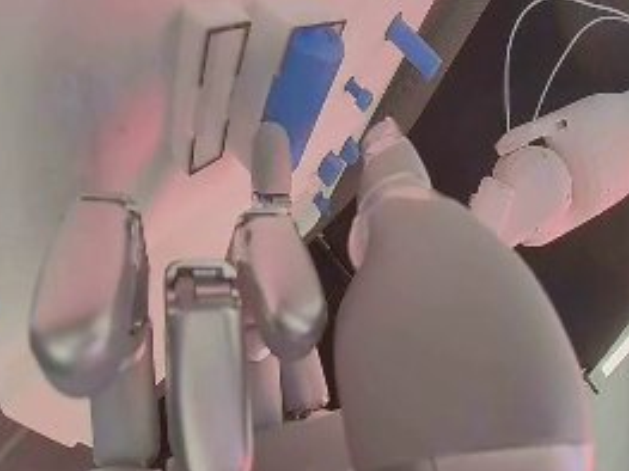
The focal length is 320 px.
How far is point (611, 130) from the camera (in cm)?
27.9
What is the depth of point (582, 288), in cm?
92.5
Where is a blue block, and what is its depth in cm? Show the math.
Location: (414, 49)
Opposite edges: (390, 26), (436, 71)
Span in pixels = √((436 − 390)² + (71 − 26)²) = 64 px
Actual span ≈ 4.3 cm
Depth = focal length × actual span ÷ span in pixels = 320 × 4.3 ÷ 64 = 21.5 cm
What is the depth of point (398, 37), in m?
0.215
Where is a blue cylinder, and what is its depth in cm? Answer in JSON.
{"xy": [314, 58], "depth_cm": 11.8}
